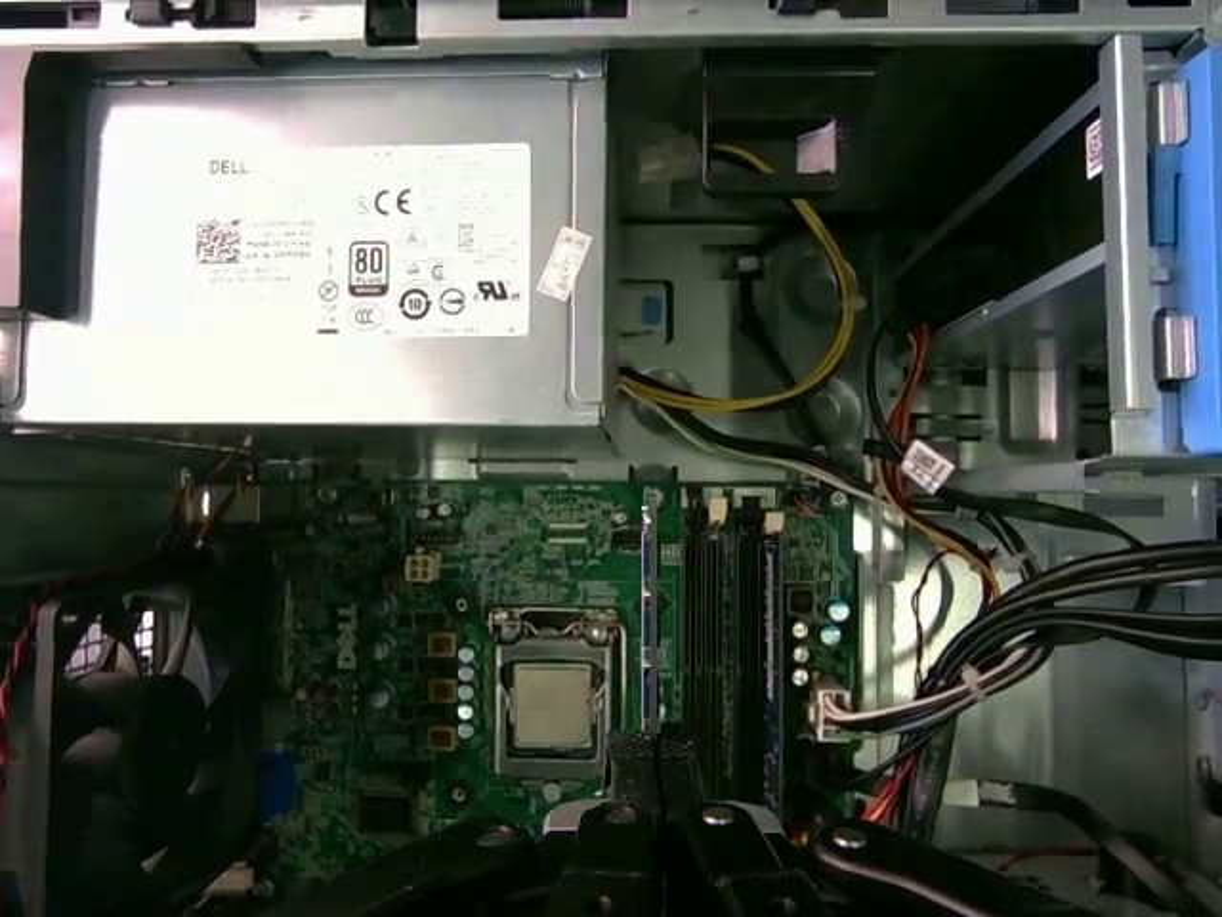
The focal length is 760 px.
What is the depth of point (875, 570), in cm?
30.3
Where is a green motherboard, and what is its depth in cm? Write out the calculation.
Pixel: (472, 629)
Edge pixels: (280, 687), (807, 690)
Span in pixels = √((807 - 280)² + (690 - 687)²) = 527 px
Real span ≈ 20.7 cm
Depth = focal length · real span / span in pixels = 760 · 20.7 / 527 = 29.9 cm
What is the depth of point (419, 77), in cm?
16.5
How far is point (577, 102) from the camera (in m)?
0.164
